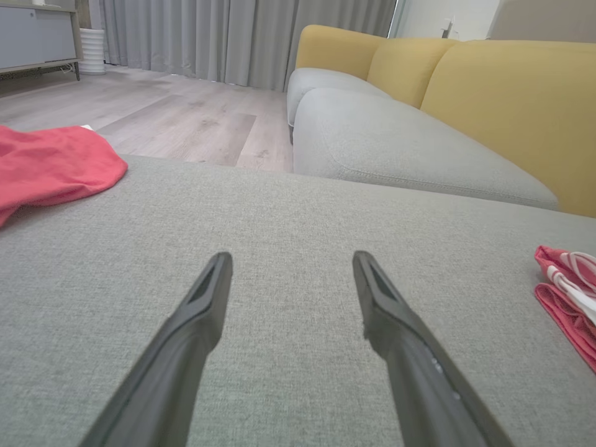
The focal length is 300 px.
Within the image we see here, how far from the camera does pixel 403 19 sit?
9.302 ft

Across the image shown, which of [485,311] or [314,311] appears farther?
[485,311]

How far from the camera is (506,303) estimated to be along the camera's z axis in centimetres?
23.2

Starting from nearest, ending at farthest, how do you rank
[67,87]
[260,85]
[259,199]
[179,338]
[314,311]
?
[179,338], [314,311], [259,199], [67,87], [260,85]

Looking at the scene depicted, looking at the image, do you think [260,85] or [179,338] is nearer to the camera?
[179,338]

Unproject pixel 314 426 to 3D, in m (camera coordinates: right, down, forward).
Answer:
(0.008, 0.098, 0.141)

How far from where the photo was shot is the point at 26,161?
0.881 feet

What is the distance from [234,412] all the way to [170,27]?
3.825 m

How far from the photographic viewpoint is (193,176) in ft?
1.178

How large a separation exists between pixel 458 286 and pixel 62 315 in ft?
0.903

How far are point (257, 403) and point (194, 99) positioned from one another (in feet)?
8.604

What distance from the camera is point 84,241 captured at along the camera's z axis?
22.4 centimetres

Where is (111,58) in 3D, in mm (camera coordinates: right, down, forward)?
(-1988, -1760, 3193)

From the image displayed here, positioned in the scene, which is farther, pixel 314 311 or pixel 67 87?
pixel 67 87

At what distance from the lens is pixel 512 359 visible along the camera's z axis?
0.620ft

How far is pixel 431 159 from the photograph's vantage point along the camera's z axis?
66.7cm

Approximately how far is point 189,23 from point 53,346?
12.199 ft

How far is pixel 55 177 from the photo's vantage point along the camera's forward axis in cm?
27.9

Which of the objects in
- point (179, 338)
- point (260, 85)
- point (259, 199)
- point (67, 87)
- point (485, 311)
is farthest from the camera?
point (260, 85)

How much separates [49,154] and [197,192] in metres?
0.144

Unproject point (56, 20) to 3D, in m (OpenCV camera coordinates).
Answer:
(-1.634, -1.381, 1.988)

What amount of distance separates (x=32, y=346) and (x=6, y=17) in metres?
2.407

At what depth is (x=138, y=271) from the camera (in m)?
0.204
